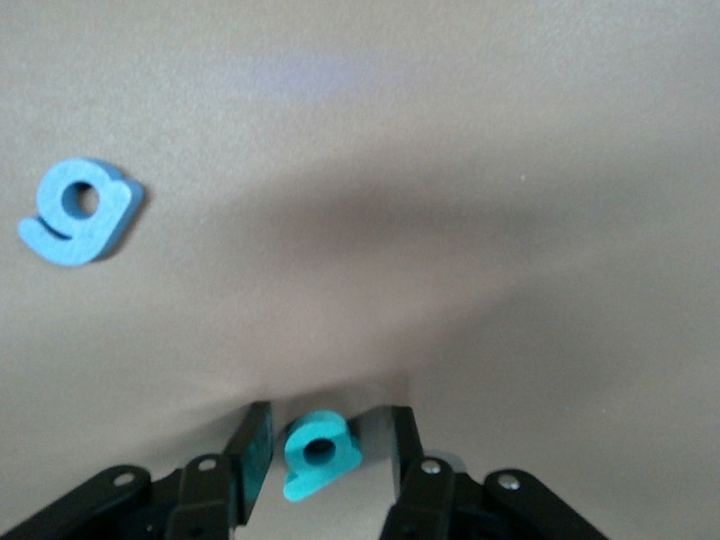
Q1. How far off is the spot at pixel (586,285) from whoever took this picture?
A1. About 15.6cm from the camera.

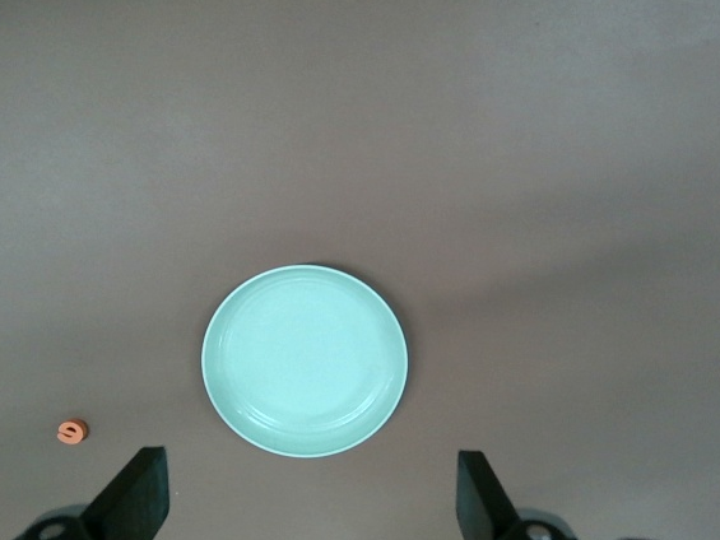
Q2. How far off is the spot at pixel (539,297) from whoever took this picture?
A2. About 49.2cm from the camera.

